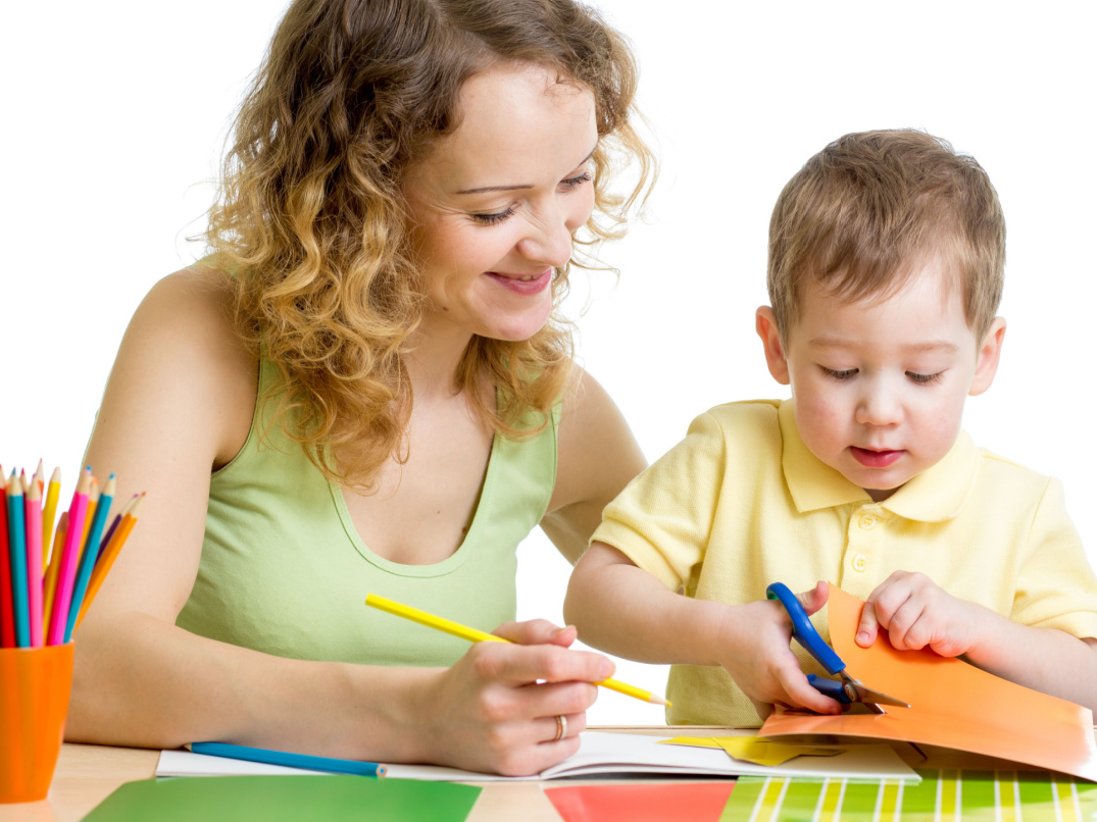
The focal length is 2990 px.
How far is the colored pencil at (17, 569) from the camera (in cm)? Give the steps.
Opposite edges: (14, 471), (22, 647)
Actual span across the line of sight: about 10.0 cm
Apparent span = sqrt((22 - 14)^2 + (647 - 471)^2) = 176 px
Depth = focal length * actual span / apparent span = 2990 * 10.0 / 176 = 169.9 cm
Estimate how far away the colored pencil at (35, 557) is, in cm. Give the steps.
Opposite edges: (34, 475), (34, 647)
Actual span across the line of sight: about 9.8 cm
Apparent span = 647 - 475 = 172 px
Depth = focal length * actual span / apparent span = 2990 * 9.8 / 172 = 170.4 cm
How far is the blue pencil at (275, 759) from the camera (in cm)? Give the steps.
Opposite edges: (188, 746), (385, 771)
Actual span across the line of sight: about 11.9 cm
Apparent span = sqrt((385 - 188)^2 + (771 - 746)^2) = 199 px
Depth = focal length * actual span / apparent span = 2990 * 11.9 / 199 = 178.8 cm
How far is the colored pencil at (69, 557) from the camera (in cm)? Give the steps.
Opposite edges: (87, 469), (51, 645)
Actual span across the line of sight: about 10.3 cm
Apparent span = sqrt((87 - 51)^2 + (645 - 469)^2) = 180 px
Depth = focal length * actual span / apparent span = 2990 * 10.3 / 180 = 171.1 cm
